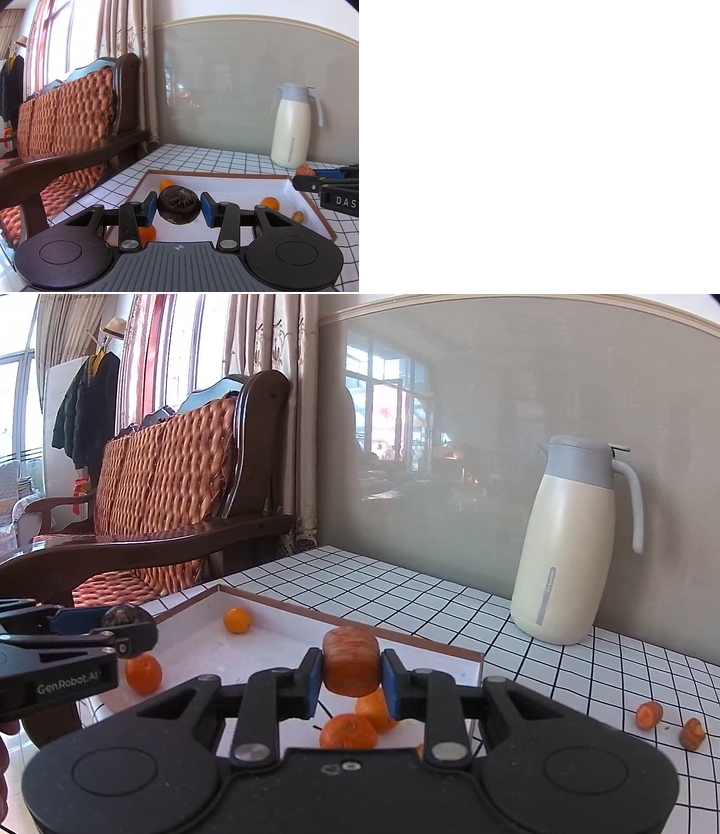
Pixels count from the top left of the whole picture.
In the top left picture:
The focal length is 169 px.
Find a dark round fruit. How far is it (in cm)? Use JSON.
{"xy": [179, 208], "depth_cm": 13.0}
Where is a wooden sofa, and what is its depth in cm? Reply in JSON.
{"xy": [74, 126], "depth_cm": 66.4}
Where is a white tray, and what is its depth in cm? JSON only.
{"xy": [247, 193], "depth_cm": 34.8}
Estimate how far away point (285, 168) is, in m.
0.470
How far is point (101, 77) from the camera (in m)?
0.594
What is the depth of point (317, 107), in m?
0.384
